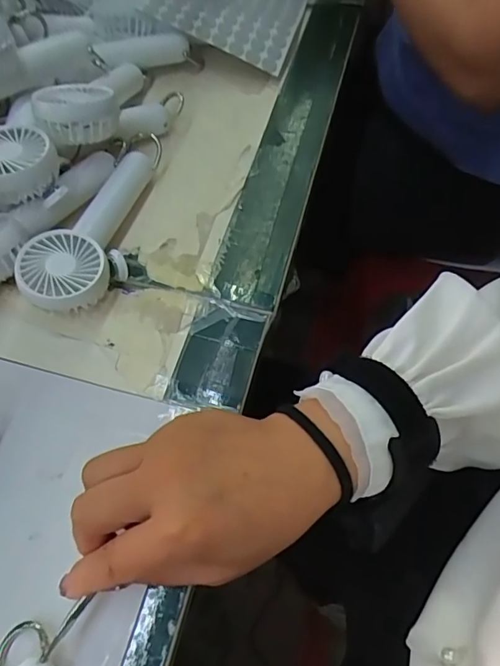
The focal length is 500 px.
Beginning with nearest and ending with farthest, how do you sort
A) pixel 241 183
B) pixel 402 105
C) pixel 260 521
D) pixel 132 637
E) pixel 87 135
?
pixel 260 521, pixel 132 637, pixel 87 135, pixel 241 183, pixel 402 105

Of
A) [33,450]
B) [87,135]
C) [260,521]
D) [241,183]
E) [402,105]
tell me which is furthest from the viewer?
[402,105]

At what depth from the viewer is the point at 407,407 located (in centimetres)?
26.5

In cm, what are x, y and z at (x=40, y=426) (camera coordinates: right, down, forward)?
(-13.2, 5.9, 31.2)

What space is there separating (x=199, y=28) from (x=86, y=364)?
12.46 inches

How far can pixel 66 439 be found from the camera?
30.8 cm

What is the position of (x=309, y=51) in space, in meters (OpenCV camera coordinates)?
(0.056, -0.266, 0.469)

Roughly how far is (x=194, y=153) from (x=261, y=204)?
8.4 centimetres

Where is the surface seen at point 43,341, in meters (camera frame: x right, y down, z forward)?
(-0.139, 0.006, 0.335)

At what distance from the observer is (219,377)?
324 mm

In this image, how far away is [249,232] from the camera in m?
0.378

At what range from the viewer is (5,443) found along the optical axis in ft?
1.007

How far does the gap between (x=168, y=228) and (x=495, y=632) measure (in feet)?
1.033

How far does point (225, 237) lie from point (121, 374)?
0.422 feet

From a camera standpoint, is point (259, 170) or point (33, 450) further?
point (259, 170)

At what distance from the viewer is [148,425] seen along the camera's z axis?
1.015 feet

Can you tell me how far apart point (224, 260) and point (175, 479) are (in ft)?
0.611

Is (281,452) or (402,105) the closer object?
(281,452)

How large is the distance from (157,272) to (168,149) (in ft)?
0.405

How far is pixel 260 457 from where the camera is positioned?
0.238m

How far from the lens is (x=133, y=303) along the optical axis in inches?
13.79

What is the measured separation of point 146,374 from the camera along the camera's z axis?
325 mm
